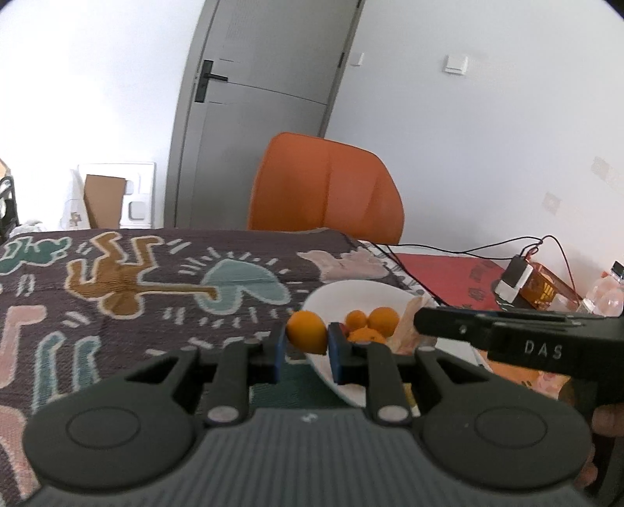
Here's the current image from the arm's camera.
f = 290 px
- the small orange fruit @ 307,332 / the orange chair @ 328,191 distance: 27.7 inches
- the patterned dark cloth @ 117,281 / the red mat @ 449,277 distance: 23.3 inches
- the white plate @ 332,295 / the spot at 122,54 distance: 61.8 inches
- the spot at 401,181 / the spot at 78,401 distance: 49.7 inches
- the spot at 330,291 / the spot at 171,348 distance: 7.2 inches
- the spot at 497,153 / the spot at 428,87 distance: 17.6 inches
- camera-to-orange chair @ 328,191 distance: 31.7 inches
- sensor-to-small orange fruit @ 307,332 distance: 5.6 inches
